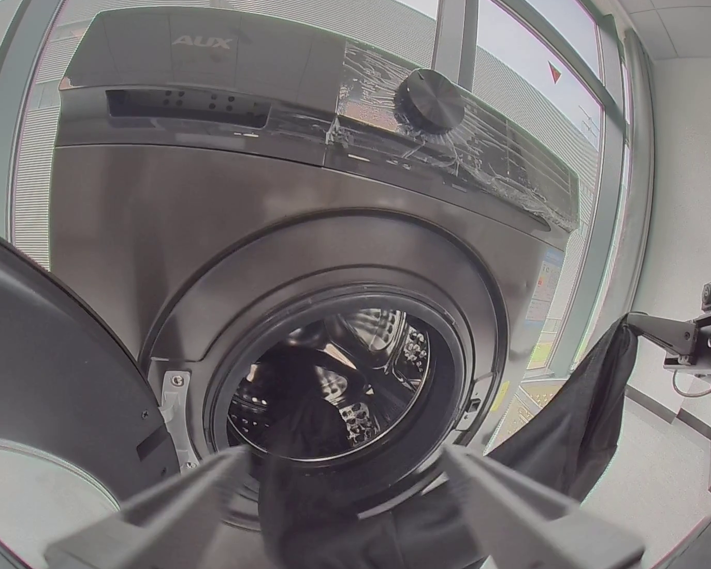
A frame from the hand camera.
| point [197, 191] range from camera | 0.17 m |
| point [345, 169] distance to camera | 0.20 m |
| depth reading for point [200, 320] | 0.20 m |
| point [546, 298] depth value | 0.35 m |
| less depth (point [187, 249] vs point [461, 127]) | Point [187, 249] |
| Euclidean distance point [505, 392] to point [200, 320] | 0.42 m |
